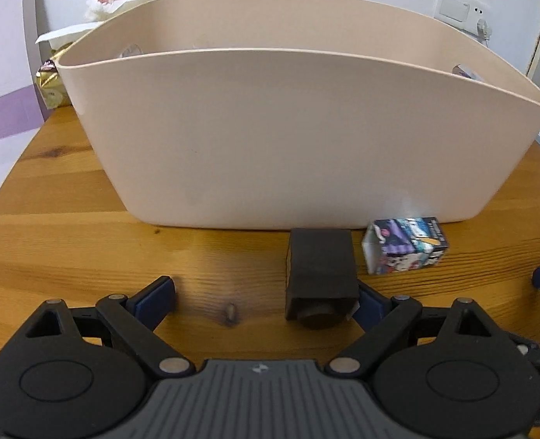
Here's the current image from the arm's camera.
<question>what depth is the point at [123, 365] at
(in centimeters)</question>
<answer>5.6</answer>
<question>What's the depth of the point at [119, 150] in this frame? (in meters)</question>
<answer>0.124</answer>
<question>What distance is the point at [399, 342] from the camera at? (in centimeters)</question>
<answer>7.6</answer>
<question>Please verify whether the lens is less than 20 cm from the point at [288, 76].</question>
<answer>Yep</answer>
